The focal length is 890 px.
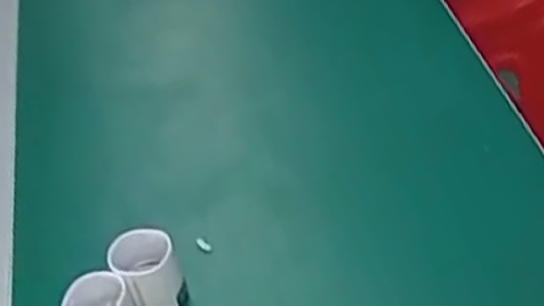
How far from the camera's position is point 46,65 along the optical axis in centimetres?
64.9

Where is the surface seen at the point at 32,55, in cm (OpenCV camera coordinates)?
(-17.1, -6.9, 64.1)

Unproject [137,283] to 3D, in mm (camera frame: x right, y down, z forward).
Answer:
(-63, 61, 417)

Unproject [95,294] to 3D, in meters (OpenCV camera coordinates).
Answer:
(-0.084, 0.067, 0.425)

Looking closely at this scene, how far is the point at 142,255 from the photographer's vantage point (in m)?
0.445

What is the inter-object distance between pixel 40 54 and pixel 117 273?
274mm

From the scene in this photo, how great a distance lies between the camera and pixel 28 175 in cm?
56.2

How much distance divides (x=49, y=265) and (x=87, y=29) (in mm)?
182

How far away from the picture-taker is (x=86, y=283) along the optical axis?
418 mm

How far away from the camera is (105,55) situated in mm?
688

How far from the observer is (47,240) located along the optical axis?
0.562 m

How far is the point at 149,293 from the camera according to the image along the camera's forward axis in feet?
1.392

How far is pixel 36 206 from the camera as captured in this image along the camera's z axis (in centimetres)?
56.5

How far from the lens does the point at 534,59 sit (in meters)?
1.115
